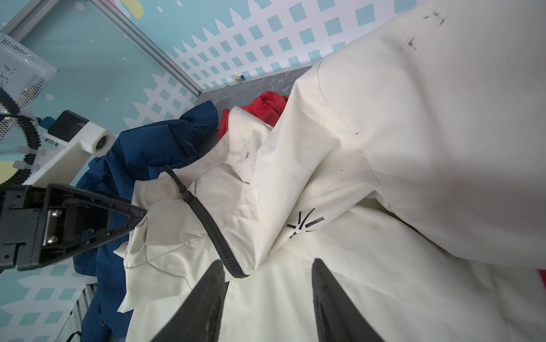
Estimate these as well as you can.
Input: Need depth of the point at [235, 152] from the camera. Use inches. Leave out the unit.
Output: 13.0
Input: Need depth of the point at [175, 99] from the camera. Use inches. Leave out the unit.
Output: 30.1
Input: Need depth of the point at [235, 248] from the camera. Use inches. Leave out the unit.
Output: 9.0
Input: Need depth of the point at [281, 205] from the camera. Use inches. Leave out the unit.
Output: 8.3
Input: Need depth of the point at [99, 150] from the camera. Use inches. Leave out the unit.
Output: 9.0
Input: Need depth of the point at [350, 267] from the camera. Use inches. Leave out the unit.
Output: 7.5
